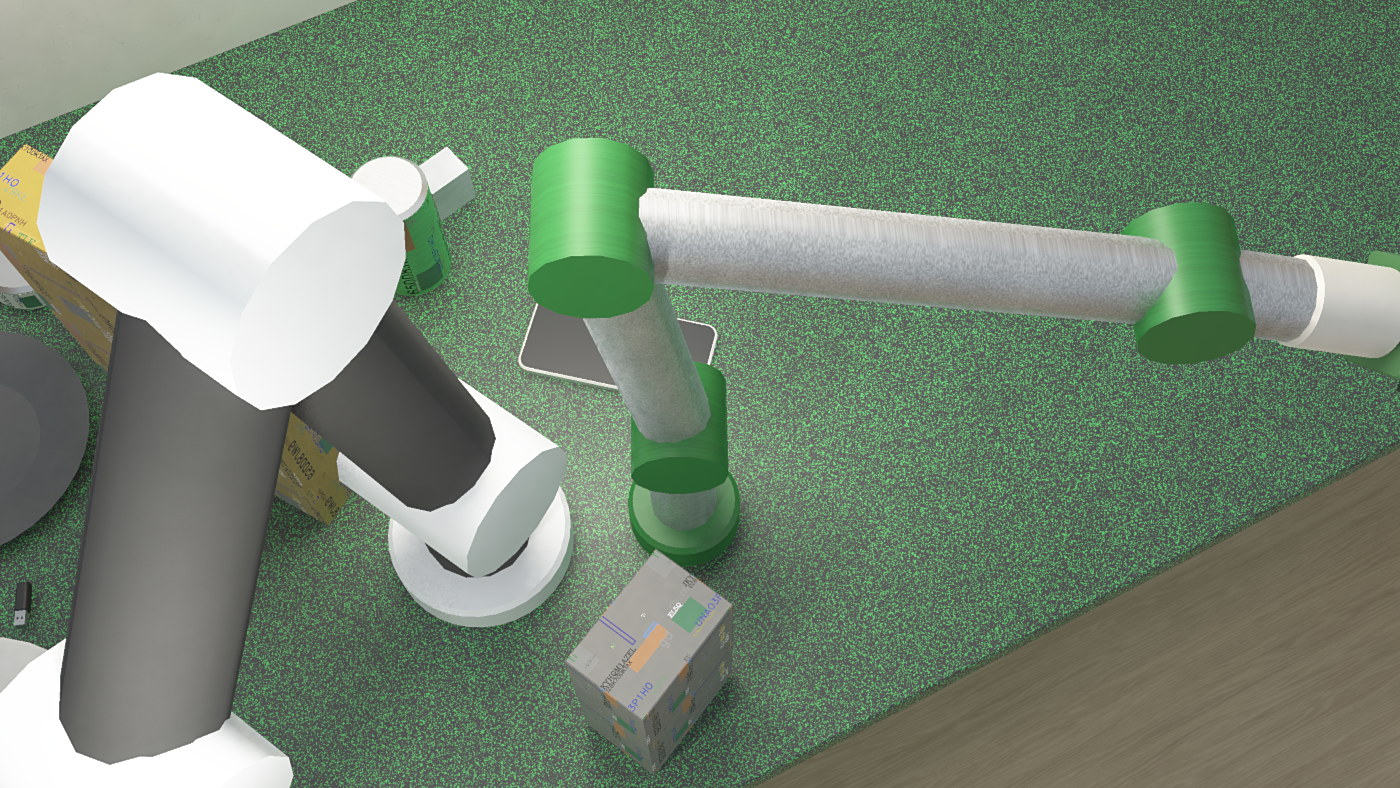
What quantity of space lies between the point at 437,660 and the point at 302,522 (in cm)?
16.4

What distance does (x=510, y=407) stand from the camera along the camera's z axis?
47.78 inches

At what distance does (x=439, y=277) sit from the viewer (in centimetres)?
125.3

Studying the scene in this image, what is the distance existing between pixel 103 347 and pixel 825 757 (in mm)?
1057

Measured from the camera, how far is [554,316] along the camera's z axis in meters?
1.242

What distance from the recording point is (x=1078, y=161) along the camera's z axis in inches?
51.70

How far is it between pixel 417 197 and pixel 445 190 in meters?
0.107

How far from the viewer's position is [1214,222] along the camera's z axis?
84.7cm

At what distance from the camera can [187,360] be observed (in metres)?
0.636

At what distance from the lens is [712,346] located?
1227 millimetres

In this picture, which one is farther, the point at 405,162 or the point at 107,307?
the point at 405,162

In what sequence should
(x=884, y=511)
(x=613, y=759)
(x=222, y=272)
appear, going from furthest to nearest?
(x=884, y=511) > (x=613, y=759) > (x=222, y=272)

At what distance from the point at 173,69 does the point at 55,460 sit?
405mm

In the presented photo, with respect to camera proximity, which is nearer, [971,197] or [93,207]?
[93,207]

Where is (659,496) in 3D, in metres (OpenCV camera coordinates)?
(-0.030, 0.076, 1.080)

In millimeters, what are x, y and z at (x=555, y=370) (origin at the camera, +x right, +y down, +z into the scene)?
(-121, -20, 1219)

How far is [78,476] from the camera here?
1.192 meters
